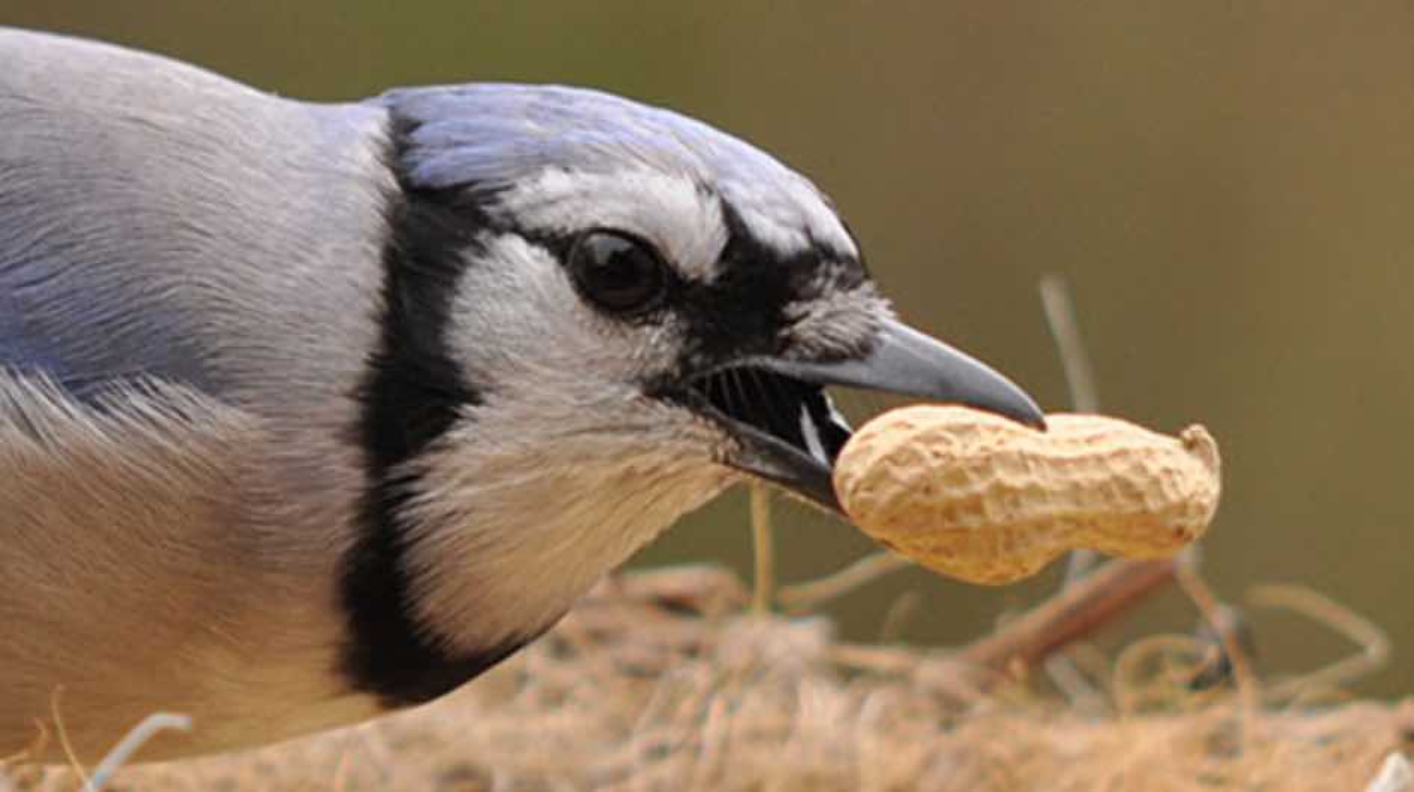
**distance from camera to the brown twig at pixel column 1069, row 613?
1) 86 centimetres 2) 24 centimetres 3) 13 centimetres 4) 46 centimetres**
4

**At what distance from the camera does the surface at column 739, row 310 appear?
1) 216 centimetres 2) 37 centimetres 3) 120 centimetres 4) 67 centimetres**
2

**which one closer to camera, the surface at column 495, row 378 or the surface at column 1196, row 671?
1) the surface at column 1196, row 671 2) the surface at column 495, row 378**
2

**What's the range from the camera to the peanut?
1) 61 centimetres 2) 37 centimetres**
2

